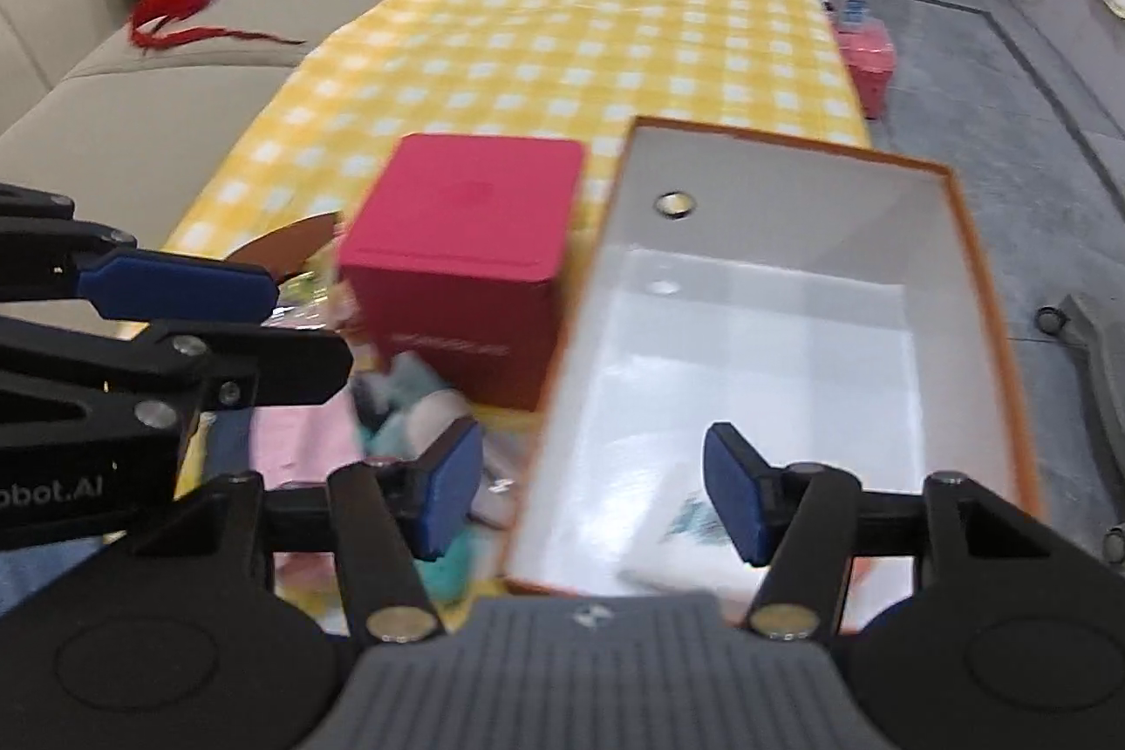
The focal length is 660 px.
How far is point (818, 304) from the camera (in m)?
0.430
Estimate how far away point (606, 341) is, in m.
0.412
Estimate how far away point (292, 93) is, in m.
0.639
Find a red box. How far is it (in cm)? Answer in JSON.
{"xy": [453, 254], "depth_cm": 30.9}
